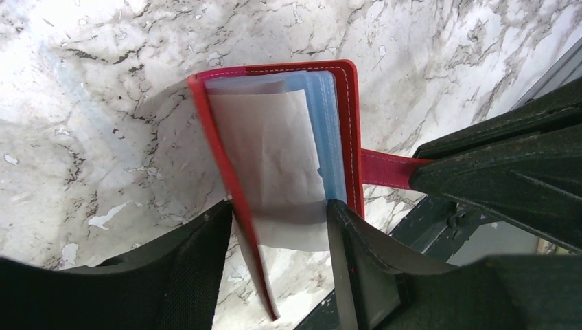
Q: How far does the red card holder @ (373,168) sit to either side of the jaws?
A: Right by 0.044 meters
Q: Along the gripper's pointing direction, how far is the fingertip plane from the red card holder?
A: About 0.008 meters
